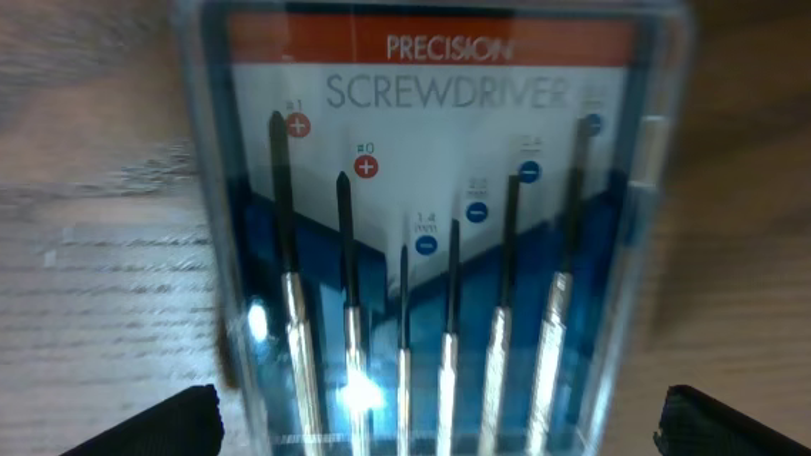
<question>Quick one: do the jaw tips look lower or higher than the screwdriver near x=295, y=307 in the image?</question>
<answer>In the image, the jaw tips appear lower than the screwdriver near x=295, y=307.</answer>
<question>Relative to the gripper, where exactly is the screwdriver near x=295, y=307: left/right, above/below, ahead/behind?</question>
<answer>Head 2.8 centimeters left, 2.3 centimeters up and 0.8 centimeters forward.</answer>
